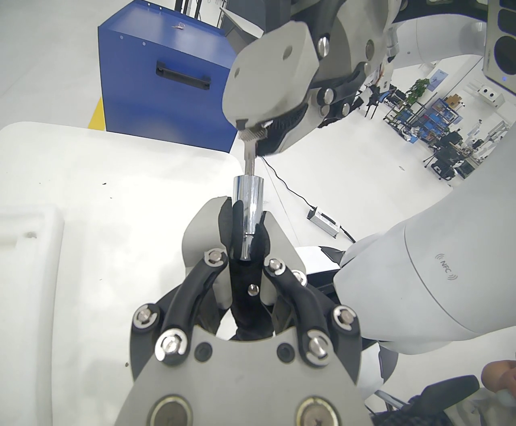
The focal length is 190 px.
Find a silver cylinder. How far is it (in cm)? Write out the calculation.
Position in the image: (248, 188)
Edge pixels: (247, 174), (247, 259)
Span in pixels = 259 − 174 = 85 px
Real span ≈ 5.0 cm
Depth = focal length × real span / span in pixels = 190 × 5.0 / 85 = 11.2 cm
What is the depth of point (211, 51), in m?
0.598
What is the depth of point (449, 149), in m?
4.118
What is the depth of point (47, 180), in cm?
35.7
